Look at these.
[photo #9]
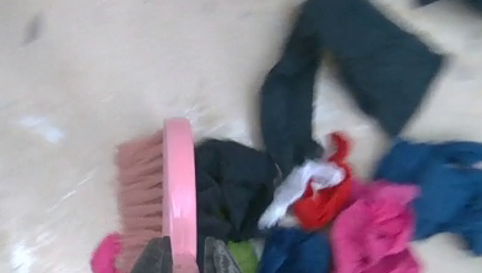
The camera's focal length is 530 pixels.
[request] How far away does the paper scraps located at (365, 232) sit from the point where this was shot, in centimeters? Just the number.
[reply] 26.6
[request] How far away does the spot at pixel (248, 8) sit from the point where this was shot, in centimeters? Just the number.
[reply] 28.8
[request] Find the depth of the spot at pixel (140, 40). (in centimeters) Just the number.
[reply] 27.8
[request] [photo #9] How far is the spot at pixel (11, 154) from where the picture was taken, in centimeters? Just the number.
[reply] 26.7
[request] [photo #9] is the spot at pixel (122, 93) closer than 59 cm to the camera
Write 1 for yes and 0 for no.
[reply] 1
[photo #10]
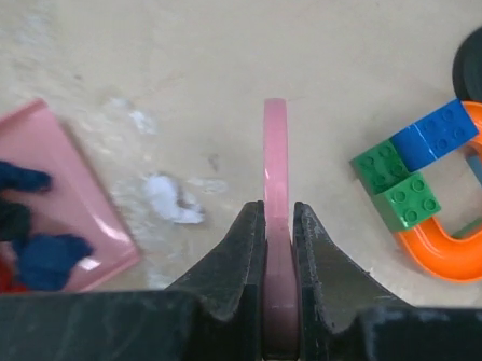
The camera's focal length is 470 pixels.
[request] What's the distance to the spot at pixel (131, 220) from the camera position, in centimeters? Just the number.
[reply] 38.1
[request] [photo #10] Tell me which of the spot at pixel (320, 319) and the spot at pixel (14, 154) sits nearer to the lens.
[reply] spot at pixel (320, 319)
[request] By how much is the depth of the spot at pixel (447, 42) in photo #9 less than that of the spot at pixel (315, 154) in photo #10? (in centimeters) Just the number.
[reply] 7.9
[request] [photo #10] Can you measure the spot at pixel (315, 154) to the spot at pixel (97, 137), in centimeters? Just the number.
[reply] 17.8
